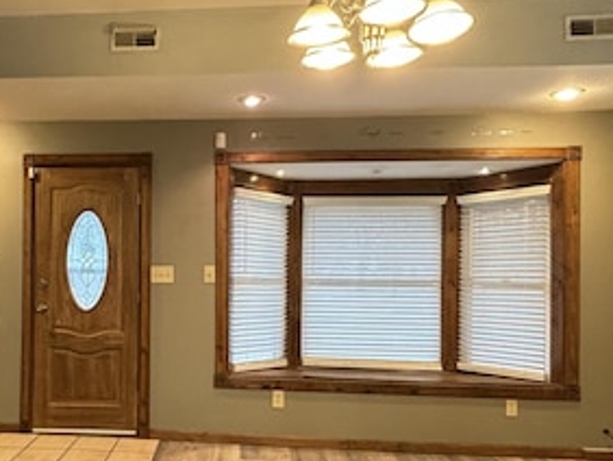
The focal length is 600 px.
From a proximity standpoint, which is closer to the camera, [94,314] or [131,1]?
[131,1]

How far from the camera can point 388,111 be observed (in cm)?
446

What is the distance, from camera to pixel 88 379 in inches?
166

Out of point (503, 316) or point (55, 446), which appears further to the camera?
point (503, 316)

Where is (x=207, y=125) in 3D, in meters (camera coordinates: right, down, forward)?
(-0.76, -0.76, 4.41)

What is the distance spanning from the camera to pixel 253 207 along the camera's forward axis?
481cm

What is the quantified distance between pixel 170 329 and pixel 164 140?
139cm

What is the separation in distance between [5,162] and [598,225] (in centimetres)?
420

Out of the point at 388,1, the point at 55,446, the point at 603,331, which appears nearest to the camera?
the point at 388,1

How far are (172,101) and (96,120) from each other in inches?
30.1

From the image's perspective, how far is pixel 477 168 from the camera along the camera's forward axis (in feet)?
16.1

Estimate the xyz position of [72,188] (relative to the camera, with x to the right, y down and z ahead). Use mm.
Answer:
(-1765, -319, 4285)

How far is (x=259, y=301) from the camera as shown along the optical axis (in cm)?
481

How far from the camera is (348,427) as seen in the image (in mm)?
4395

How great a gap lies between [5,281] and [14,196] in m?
0.64

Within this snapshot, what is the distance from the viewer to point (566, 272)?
458cm

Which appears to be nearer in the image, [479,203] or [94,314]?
[94,314]

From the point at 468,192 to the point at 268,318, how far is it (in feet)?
6.19

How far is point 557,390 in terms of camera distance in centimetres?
452

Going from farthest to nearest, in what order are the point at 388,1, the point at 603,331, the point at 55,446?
the point at 603,331, the point at 55,446, the point at 388,1

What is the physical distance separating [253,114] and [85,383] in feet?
7.62

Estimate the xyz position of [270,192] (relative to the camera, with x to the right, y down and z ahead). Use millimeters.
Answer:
(-334, -296, 4929)

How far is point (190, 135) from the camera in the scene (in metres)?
4.39
